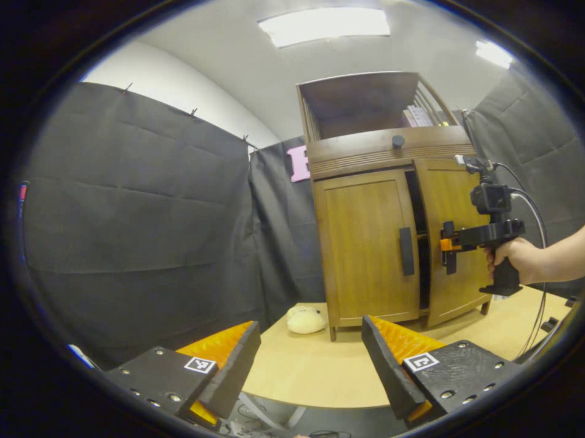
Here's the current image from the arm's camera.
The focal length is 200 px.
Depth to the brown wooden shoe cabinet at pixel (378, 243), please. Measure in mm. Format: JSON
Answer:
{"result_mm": 555}
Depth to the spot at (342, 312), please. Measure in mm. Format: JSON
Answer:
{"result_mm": 572}
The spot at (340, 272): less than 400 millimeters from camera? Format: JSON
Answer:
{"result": false}
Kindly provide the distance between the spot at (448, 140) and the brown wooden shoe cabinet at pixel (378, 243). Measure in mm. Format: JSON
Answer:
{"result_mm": 507}
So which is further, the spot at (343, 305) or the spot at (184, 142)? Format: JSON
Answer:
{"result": "spot at (184, 142)"}
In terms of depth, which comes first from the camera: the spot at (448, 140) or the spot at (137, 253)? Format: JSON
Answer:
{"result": "spot at (448, 140)"}
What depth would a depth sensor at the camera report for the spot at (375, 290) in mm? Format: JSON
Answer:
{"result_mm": 540}
